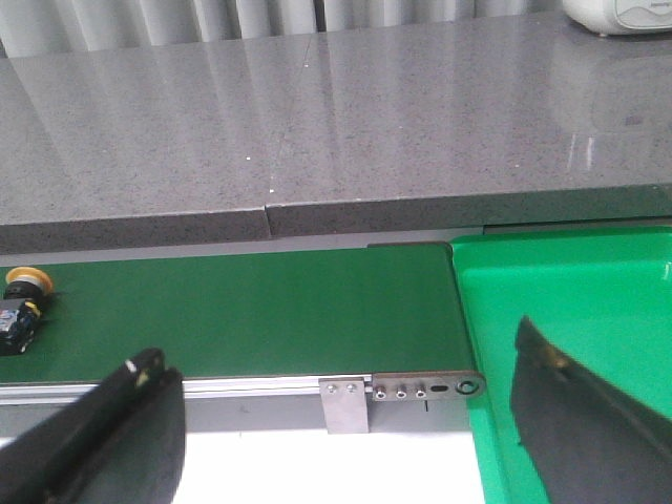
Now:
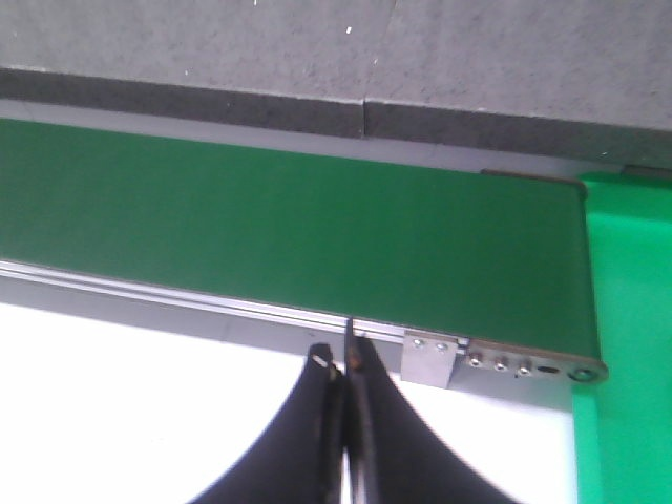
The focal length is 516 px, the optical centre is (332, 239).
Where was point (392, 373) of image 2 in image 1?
[320, 429]
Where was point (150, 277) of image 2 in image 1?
[90, 378]
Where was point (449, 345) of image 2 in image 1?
[358, 385]
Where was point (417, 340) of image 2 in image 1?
[330, 386]
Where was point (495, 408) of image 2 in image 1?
[412, 440]
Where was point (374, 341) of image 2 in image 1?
[297, 397]
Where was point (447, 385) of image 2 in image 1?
[369, 429]
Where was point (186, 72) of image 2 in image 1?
[111, 208]
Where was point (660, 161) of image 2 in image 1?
[503, 218]
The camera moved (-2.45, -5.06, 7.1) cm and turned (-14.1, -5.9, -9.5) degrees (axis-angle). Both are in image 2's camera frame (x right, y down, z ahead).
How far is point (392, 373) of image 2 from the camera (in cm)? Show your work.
Same point in image 1: (320, 429)
Lens distortion: small
Corrected for the turn = (320, 429) rotated by (14.1, 5.9, 9.5) degrees = (353, 295)
Disparity in y = 295 - 373 = -78 px
Pixels from centre = 295 - 239 = 56 px
Depth = (focal length · move down - pixels from centre · move ahead) / disparity = (516 · (-5.06) - 56 · 7.1) / (-78) = (-2610.96 - 397.6) / (-78) = -3008.56 / (-78) = 38.6 cm
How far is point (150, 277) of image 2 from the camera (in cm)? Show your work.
Same point in image 1: (90, 378)
Lens distortion: small
Corrected for the turn = (90, 378) rotated by (14.1, 5.9, 9.5) degrees = (149, 211)
Disparity in y = 211 - 277 = -66 px
Pixels from centre = 211 - 239 = -28 px
Depth = (focal length · move down - pixels from centre · move ahead) / disparity = (516 · (-5.06) - (-28) · 7.1) / (-66) = (-2610.96 - (-198.8)) / (-66) = -2412.16 / (-66) = 36.5 cm
